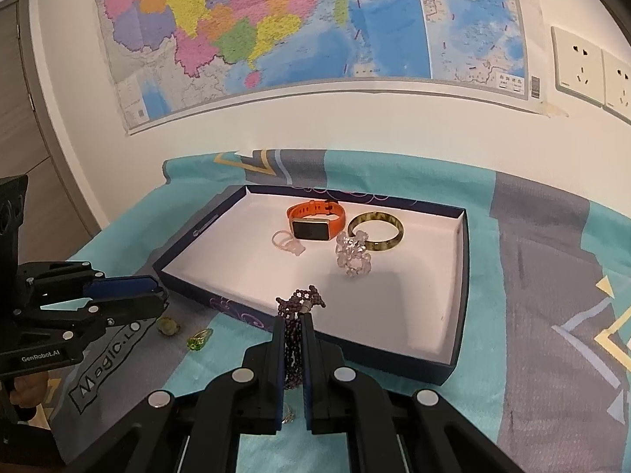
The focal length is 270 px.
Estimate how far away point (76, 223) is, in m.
1.084
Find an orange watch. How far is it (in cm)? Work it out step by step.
Location: (304, 228)
Edges: (289, 220), (345, 220)
Size in pixels = 345 - 289 = 56 px
True size ≈ 6.2 cm
Distance from the camera = focal length * true size / size in pixels = 270 * 6.2 / 56 = 29.9 cm
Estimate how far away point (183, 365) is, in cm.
20.5
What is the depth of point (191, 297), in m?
0.259
